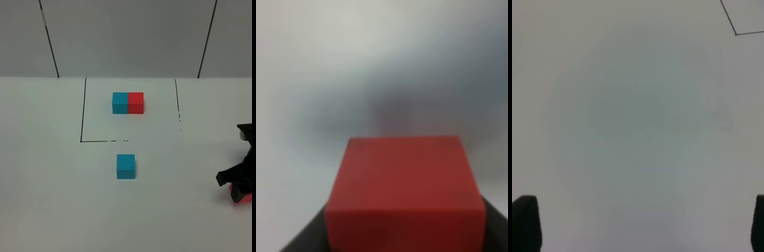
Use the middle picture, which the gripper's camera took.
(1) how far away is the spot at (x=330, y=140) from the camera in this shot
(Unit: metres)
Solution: 0.155
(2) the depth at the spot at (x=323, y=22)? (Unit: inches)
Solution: 5.1
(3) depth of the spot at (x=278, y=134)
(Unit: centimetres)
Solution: 15.8
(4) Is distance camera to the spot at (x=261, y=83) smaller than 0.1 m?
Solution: no
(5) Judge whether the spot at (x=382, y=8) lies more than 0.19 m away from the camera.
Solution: no
